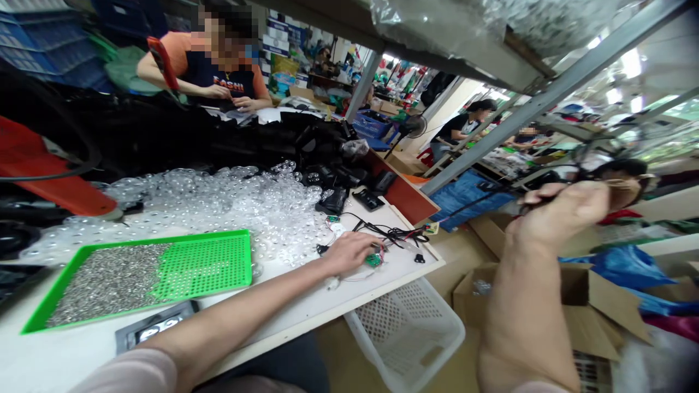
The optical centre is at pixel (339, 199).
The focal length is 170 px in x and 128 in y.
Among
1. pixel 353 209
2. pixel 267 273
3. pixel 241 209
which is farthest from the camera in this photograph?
pixel 353 209

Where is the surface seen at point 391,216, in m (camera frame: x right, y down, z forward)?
(0.186, 0.082, 0.619)

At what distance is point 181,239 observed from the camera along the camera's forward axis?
373mm

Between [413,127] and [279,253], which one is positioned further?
[413,127]

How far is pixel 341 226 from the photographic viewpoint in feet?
1.69

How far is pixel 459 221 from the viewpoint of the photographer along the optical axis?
1.69 metres

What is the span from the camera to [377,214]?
605mm

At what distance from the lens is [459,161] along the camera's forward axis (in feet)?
1.63

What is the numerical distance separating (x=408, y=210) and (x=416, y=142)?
3.25 meters

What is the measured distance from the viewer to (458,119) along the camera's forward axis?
242.9cm

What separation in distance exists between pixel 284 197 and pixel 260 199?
60mm

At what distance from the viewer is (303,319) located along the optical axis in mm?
327

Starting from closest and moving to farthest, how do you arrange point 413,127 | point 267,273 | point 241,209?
point 267,273, point 241,209, point 413,127

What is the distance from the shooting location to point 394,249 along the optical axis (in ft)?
1.63

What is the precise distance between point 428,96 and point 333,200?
9.275 feet

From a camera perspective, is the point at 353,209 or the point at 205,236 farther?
the point at 353,209

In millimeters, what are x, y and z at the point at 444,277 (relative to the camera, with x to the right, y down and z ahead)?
(902, 889, 1488)

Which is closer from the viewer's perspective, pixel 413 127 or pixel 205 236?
pixel 205 236

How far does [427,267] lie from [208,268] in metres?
0.53

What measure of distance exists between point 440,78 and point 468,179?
6.156ft

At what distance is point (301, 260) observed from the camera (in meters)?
0.40

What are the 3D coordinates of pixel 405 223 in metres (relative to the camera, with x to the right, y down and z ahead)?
(0.226, 0.113, 0.594)

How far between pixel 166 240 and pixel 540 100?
0.86 meters
